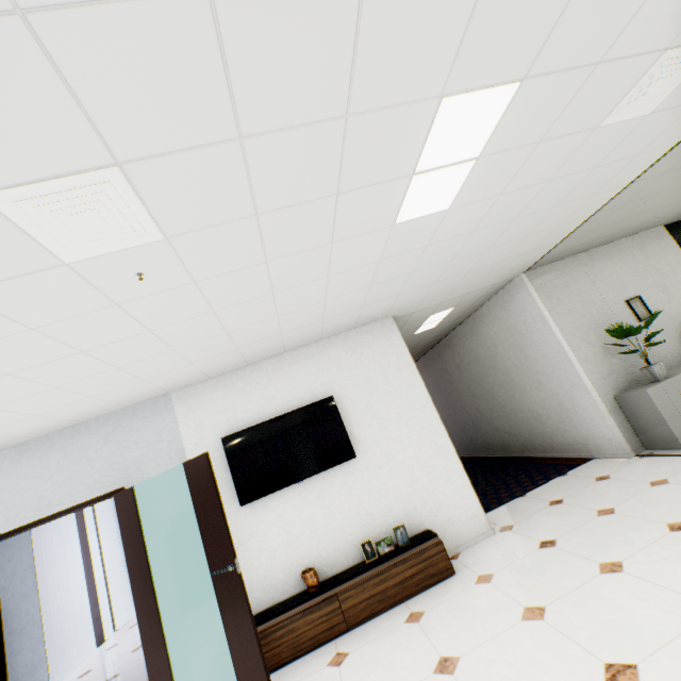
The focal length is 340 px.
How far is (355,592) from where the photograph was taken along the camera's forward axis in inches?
133

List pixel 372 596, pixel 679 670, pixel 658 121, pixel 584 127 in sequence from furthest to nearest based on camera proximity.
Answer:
1. pixel 372 596
2. pixel 658 121
3. pixel 584 127
4. pixel 679 670

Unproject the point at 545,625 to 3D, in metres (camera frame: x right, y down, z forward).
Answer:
(1.43, 1.99, 2.38)

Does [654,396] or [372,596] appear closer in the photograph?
[372,596]

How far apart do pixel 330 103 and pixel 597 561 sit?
384cm

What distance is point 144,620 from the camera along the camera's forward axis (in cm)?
343

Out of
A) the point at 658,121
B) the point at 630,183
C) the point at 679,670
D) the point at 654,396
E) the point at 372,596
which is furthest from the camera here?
the point at 654,396

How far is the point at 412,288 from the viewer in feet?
13.6

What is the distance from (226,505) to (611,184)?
17.8 feet

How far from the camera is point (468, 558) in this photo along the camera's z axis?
3.76 metres

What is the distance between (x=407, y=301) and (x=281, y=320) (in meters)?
1.84

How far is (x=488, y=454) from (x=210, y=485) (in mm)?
7059

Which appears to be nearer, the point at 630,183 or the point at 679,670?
the point at 679,670

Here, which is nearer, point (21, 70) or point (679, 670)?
point (21, 70)

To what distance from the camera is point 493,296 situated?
6223 millimetres

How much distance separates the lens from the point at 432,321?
6.27 meters

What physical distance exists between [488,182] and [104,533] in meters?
89.5

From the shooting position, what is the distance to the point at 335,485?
4.09 meters

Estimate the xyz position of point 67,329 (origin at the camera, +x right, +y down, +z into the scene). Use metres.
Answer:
(-1.81, -0.07, 2.26)

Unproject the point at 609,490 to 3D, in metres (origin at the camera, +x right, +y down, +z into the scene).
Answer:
(3.15, 1.75, 4.00)

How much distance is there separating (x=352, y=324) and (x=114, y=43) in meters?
3.67

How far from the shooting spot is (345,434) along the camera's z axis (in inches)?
166

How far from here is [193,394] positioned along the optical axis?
4277mm
